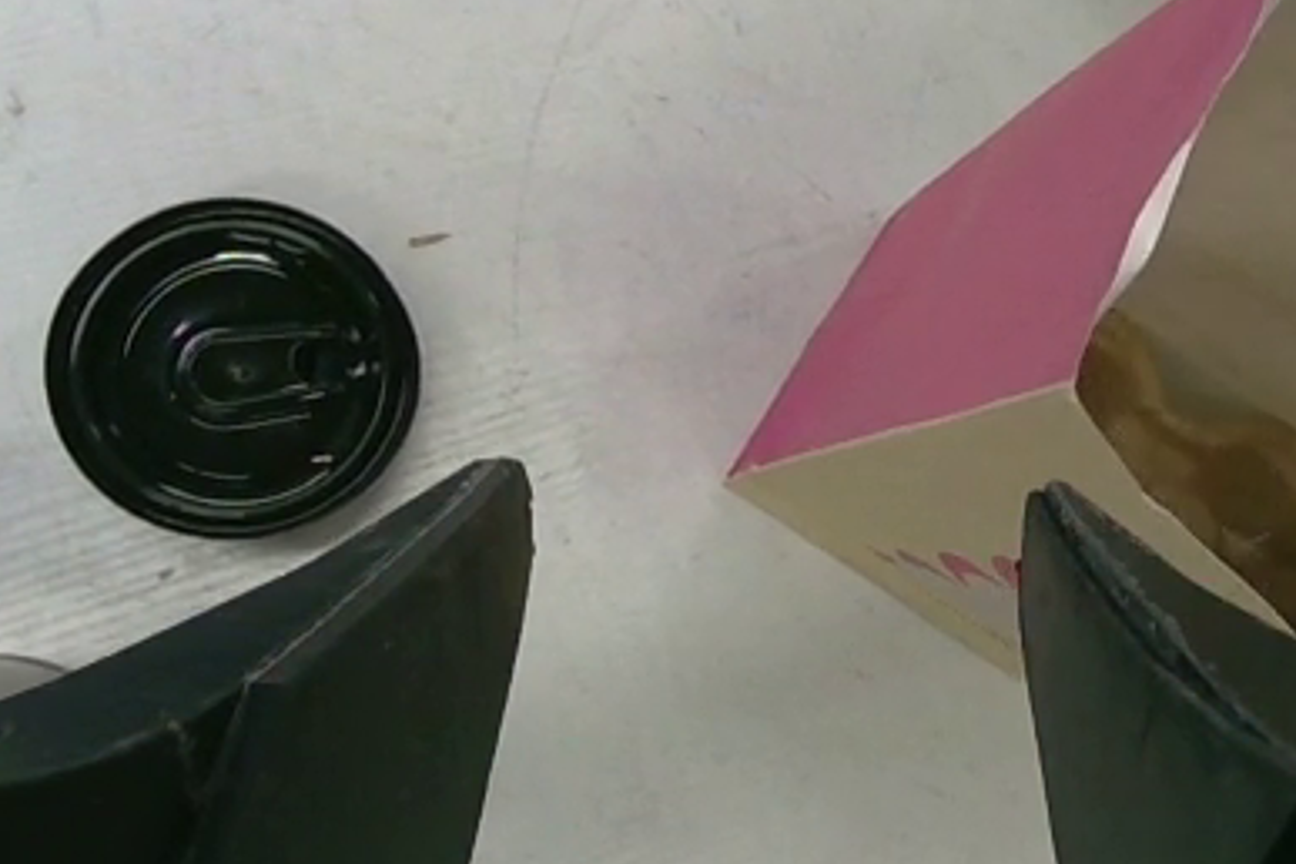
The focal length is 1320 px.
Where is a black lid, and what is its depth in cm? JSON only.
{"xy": [229, 349], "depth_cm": 35.7}
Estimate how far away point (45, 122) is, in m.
0.388
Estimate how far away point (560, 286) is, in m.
0.420
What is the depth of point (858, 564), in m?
0.404
